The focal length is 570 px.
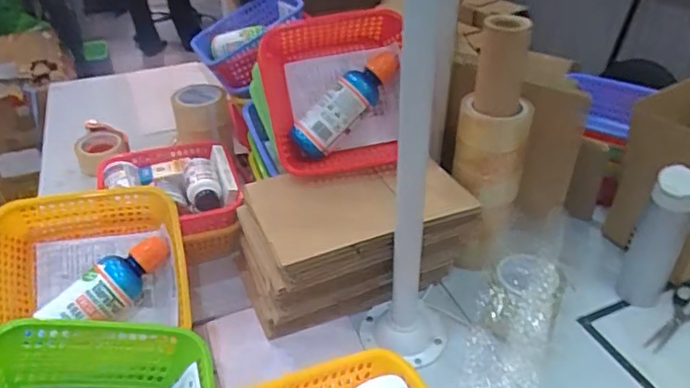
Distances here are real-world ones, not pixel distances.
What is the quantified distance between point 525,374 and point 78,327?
20.65 inches

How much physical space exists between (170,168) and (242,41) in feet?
0.93

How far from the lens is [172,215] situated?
0.78m

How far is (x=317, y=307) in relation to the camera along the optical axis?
2.642 ft

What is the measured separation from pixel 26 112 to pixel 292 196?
1438 millimetres

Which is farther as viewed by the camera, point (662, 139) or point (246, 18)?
point (246, 18)

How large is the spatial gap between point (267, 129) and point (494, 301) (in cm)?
50.9

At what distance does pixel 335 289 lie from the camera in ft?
2.57

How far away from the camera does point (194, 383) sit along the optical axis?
625 millimetres

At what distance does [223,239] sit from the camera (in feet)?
3.06

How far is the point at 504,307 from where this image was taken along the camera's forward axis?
2.532ft

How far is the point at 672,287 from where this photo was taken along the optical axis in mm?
923

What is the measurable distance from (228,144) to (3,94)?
3.734 feet

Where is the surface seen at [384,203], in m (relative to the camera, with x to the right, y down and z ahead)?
(0.053, 0.012, 0.765)

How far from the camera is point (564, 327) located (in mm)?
832

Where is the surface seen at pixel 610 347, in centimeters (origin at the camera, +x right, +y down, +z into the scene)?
(39.3, 22.7, 84.1)

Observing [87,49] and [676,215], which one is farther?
[87,49]

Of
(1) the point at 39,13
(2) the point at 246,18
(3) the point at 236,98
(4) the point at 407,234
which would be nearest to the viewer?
(4) the point at 407,234

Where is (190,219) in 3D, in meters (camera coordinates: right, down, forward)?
(-0.245, 0.040, 0.899)

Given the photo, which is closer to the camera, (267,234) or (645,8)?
(267,234)

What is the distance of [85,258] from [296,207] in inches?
11.47

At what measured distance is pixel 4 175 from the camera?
78.78 inches

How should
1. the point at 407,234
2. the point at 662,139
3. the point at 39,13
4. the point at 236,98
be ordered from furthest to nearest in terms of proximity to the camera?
the point at 39,13
the point at 236,98
the point at 662,139
the point at 407,234
